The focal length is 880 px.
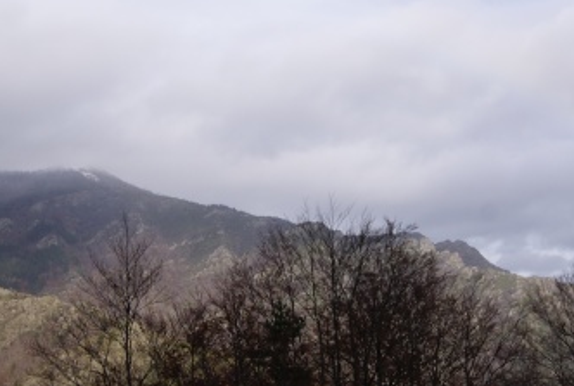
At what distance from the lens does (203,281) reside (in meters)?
48.8

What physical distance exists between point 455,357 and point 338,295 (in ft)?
33.0

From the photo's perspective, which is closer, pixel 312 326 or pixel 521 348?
pixel 312 326

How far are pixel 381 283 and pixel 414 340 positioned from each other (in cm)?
349

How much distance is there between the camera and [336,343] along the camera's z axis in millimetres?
39284

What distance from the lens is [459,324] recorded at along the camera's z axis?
46.8 metres

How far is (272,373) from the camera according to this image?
3596 centimetres

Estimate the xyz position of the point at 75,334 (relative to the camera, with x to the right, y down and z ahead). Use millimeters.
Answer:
(-8037, 5435, 33480)

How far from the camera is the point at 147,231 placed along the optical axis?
42.6m

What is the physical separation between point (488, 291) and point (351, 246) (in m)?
20.2

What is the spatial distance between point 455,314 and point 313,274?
10424mm

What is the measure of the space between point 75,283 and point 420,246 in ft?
55.2

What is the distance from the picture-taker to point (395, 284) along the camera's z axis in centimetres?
4041

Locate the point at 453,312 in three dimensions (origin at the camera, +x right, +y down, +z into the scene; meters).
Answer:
(8.97, 6.44, 46.53)

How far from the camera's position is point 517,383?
4922 centimetres

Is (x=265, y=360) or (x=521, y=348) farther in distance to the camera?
(x=521, y=348)

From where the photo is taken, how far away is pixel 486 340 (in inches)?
1884

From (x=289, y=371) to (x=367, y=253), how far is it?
24.2ft

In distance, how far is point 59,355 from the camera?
34.1 m

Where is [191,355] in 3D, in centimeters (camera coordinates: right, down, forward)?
(-396, 677, 3620)
